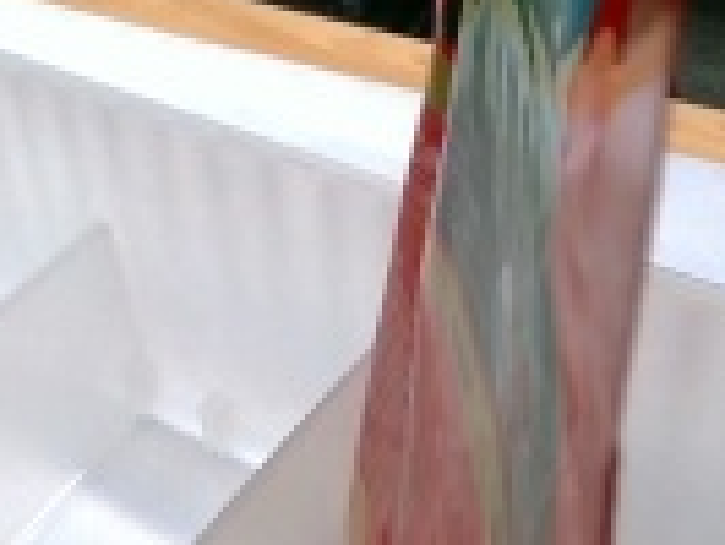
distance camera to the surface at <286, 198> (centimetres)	25
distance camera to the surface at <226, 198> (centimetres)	26
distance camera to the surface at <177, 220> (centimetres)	27
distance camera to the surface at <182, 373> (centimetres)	29
